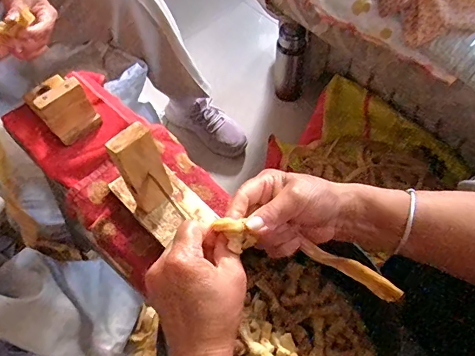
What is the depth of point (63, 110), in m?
0.534
